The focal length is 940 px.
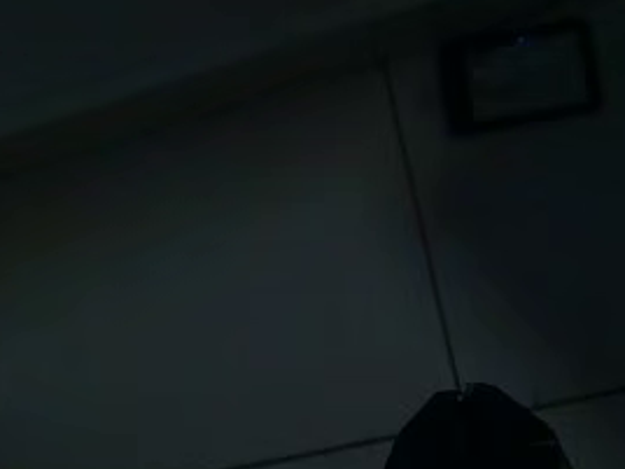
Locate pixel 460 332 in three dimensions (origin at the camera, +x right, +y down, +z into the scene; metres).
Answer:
(0.107, 0.070, 0.665)

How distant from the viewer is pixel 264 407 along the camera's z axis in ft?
2.35

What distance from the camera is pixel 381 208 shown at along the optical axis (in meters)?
0.69

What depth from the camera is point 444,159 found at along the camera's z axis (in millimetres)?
675

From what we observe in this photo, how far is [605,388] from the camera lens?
2.063ft

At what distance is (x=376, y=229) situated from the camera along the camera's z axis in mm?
690

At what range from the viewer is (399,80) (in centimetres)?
68.8

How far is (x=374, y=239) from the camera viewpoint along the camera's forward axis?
69.0cm

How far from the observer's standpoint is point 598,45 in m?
0.65

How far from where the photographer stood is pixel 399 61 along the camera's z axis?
688 mm
